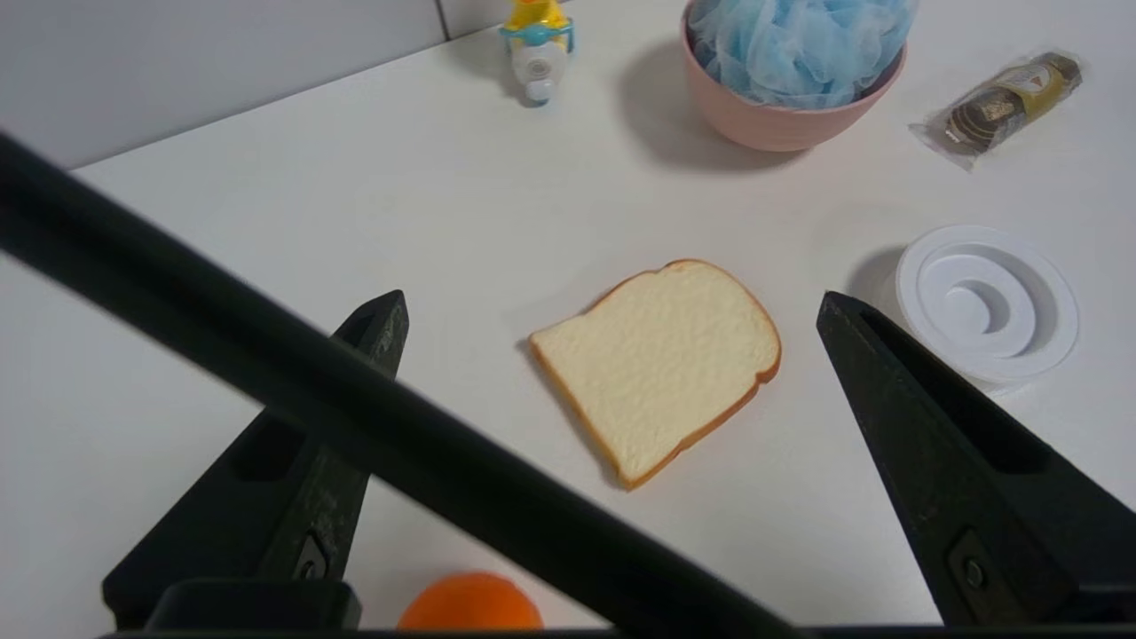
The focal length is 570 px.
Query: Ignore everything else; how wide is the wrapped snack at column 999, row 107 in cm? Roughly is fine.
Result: Approx. 4cm.
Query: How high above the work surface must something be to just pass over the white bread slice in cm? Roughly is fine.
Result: Approx. 2cm.
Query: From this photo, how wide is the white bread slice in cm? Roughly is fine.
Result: Approx. 13cm.
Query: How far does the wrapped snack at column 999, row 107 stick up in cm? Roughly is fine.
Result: Approx. 3cm.
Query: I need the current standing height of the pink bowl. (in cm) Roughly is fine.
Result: Approx. 7cm.
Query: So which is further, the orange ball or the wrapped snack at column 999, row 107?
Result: The wrapped snack.
